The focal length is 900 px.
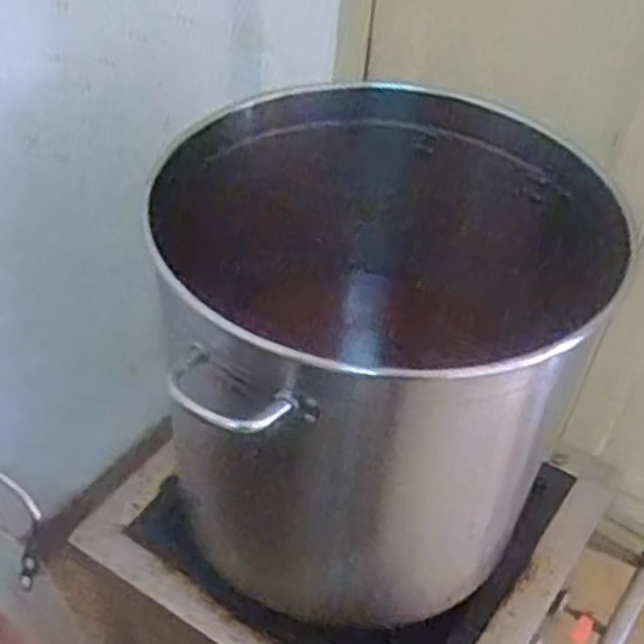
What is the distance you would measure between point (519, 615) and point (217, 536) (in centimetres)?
38.2

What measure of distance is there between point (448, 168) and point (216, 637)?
1.993 feet

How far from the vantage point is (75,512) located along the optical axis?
140.2cm

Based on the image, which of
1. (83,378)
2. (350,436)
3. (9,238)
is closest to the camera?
(350,436)

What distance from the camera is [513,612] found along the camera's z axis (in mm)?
1082

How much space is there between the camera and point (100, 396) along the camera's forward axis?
1.360 m

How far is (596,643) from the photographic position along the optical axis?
1.143 meters

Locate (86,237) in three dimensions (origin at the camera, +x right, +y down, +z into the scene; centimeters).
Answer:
(-33.0, -11.7, 124.9)

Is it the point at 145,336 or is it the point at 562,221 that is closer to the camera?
the point at 562,221

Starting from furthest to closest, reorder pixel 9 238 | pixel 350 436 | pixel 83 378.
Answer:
pixel 83 378, pixel 9 238, pixel 350 436

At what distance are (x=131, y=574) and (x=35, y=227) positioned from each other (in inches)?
19.06

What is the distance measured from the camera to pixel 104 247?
126.2 centimetres

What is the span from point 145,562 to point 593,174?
0.699 m

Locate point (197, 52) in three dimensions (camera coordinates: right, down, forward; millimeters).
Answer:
(-168, -358, 1234)

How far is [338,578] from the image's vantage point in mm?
1046

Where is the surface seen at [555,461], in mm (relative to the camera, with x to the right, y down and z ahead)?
(317, 191, 1229)

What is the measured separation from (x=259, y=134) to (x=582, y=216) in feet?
1.249

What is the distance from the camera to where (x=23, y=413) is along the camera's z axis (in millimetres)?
1309

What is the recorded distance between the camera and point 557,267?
3.746 ft

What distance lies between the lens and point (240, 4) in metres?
1.137

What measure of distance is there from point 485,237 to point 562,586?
468 millimetres

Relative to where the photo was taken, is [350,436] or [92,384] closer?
[350,436]

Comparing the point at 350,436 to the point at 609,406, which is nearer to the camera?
the point at 350,436
